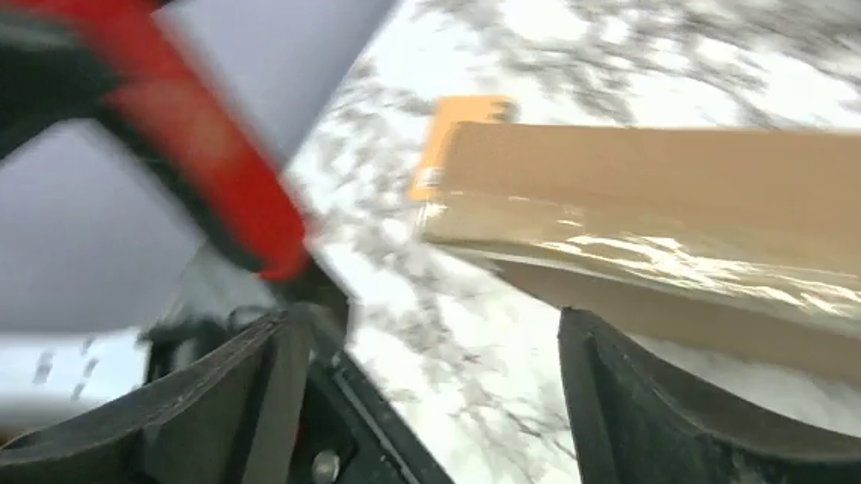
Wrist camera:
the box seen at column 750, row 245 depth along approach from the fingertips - 4.4 centimeters
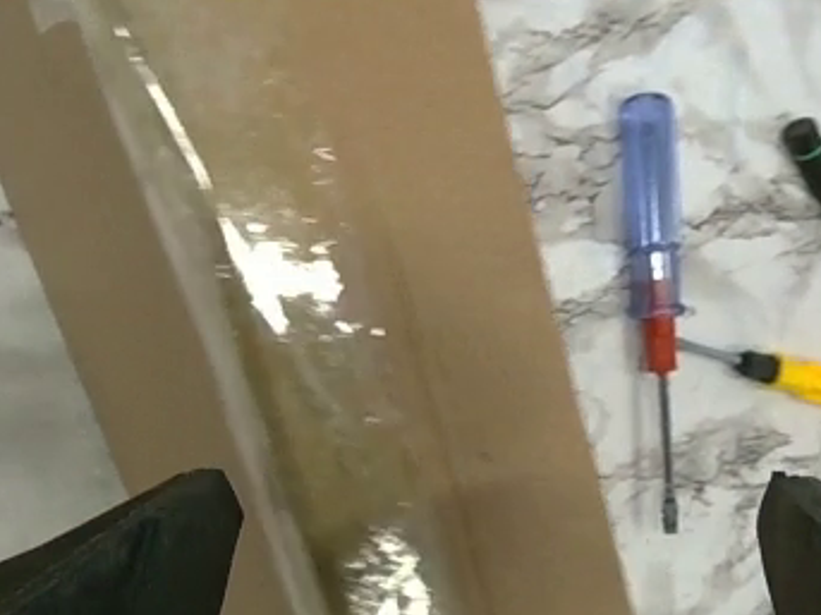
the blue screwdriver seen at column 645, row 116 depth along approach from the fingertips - 26.3 centimeters
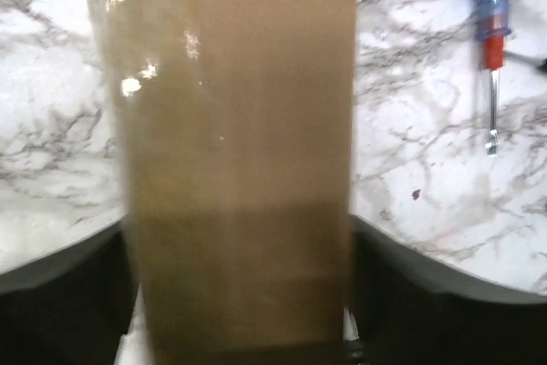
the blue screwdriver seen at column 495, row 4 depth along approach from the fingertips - 19.9 centimeters
